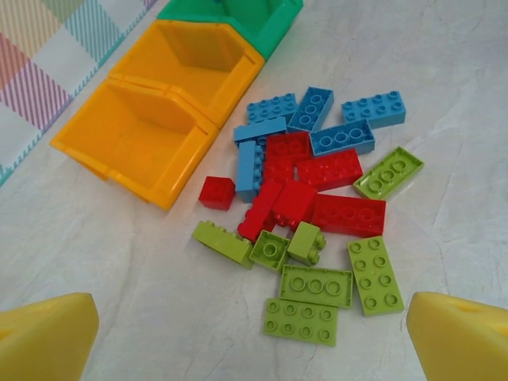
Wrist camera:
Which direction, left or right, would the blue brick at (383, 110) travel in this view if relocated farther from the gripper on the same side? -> Right.
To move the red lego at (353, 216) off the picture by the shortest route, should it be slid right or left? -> Right.
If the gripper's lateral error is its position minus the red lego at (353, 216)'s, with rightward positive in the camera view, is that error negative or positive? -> Negative.
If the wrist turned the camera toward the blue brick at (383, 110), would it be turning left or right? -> Right.
